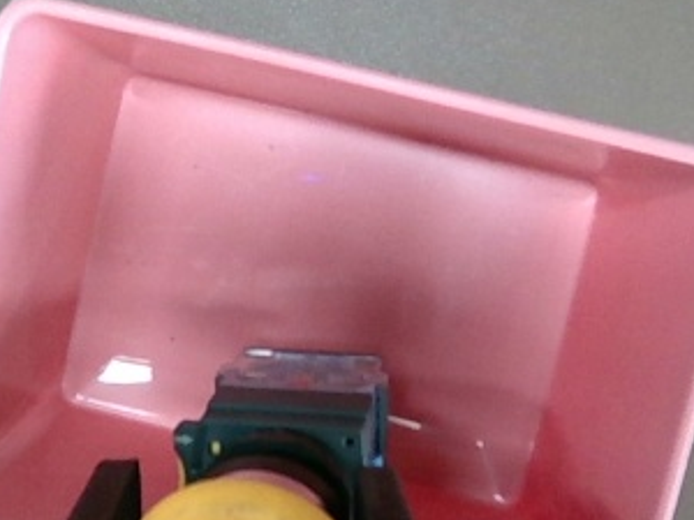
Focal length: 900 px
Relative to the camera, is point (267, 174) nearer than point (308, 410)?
no
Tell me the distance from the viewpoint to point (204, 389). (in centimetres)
I'd estimate 24.0 centimetres.
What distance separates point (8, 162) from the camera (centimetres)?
17.0 centimetres.
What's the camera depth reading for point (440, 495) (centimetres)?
It's 24.5 centimetres away.
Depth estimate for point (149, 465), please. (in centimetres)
22.5 centimetres or so.
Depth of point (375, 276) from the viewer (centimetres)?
It's about 23.6 centimetres away.
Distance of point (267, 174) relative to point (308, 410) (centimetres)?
I get 7.5 centimetres.
